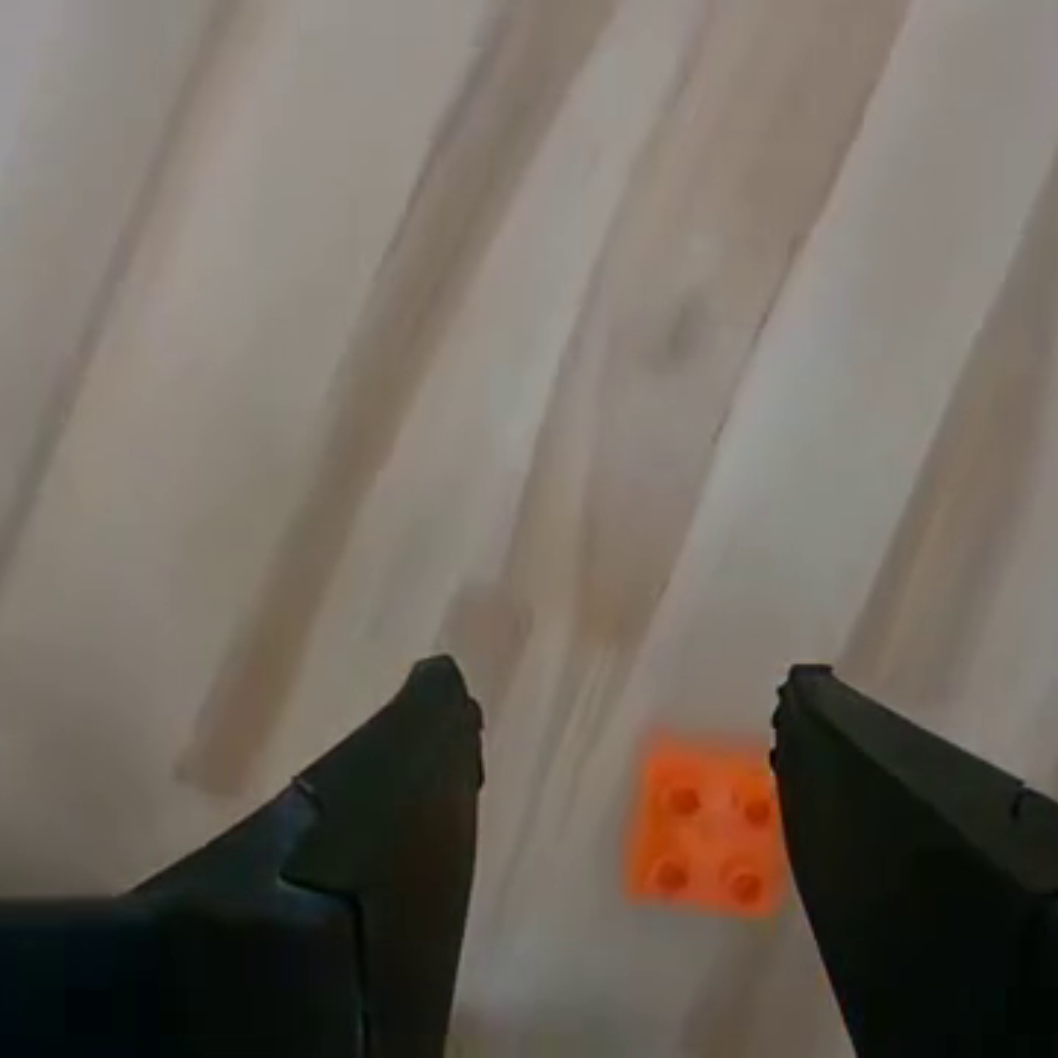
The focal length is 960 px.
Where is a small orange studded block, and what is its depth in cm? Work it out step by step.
Position in the image: (706, 824)
Edges: (702, 908), (721, 745)
Span in pixels = sqrt((721 - 702)**2 + (908 - 745)**2) = 164 px
Real span ~ 3.5 cm
Depth = focal length * real span / span in pixels = 960 * 3.5 / 164 = 20.5 cm
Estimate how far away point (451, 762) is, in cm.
8.4
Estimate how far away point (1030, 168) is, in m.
0.214
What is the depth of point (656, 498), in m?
0.218
